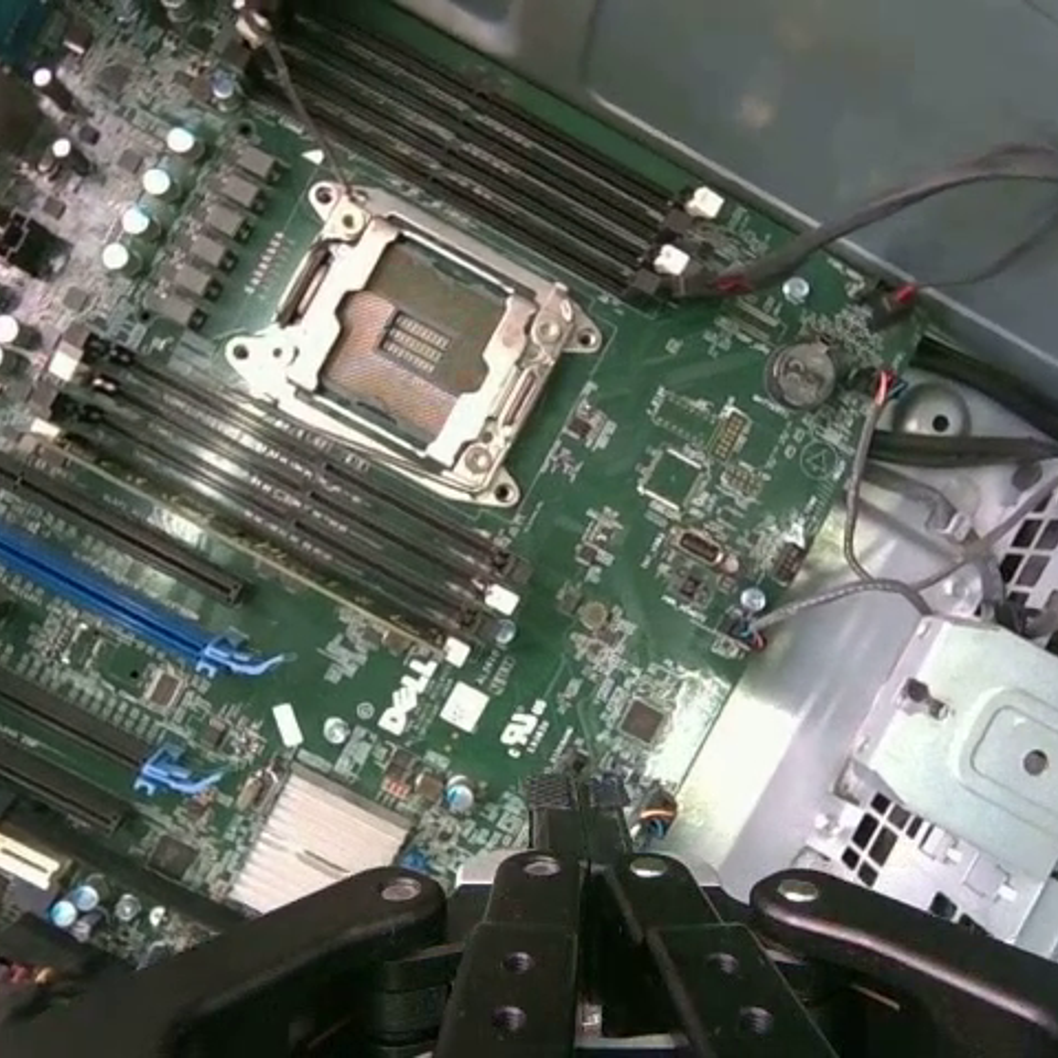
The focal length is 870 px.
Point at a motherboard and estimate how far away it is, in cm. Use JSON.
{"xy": [303, 490], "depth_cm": 27.3}
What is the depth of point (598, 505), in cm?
28.1
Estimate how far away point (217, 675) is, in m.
0.278
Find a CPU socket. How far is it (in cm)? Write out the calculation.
Location: (411, 347)
Edge pixels: (294, 281), (532, 407)
Span in pixels = √((532 - 294)² + (407 - 281)²) = 269 px
Actual span ≈ 8.4 cm
Depth = focal length × actual span / span in pixels = 870 × 8.4 / 269 = 27.2 cm
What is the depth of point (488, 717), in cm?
28.2
